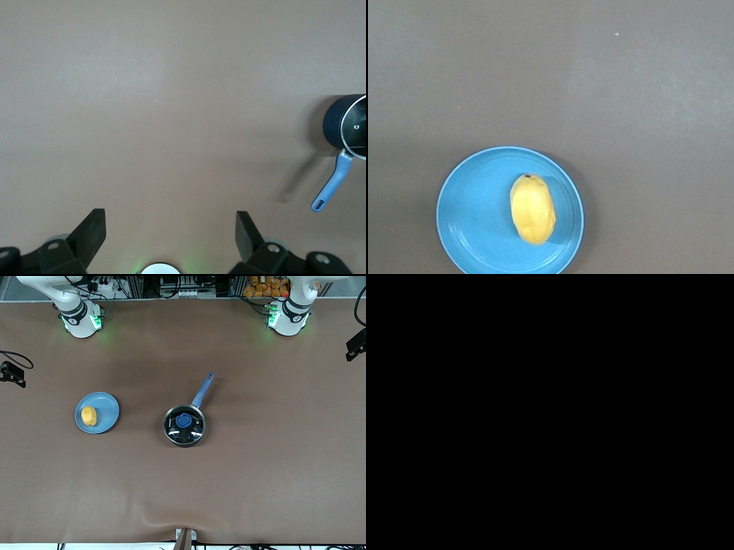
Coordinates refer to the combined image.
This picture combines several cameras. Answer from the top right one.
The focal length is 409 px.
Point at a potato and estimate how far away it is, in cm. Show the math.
Pixel: (532, 209)
Edges: (525, 174), (539, 244)
Size in pixels = √((539 − 525)² + (244 − 174)²) = 71 px
Real size ≈ 9.0 cm
Distance = focal length × real size / size in pixels = 409 × 9.0 / 71 = 51.8 cm
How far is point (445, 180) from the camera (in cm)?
56.1
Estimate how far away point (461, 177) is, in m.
0.543
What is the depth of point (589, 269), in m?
0.577
